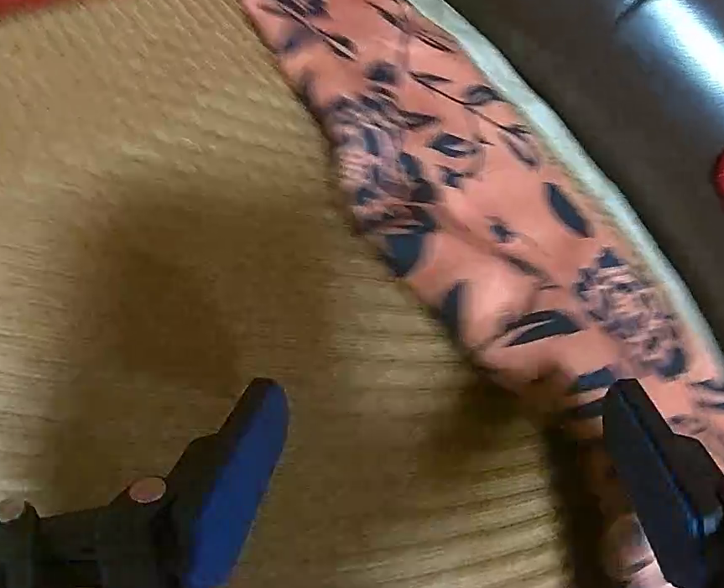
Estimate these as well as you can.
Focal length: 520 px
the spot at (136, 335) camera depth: 134mm
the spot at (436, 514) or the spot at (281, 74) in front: the spot at (436, 514)
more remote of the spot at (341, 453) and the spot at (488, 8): the spot at (488, 8)
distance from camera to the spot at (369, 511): 143mm
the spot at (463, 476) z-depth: 161mm
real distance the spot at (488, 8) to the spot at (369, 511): 332mm
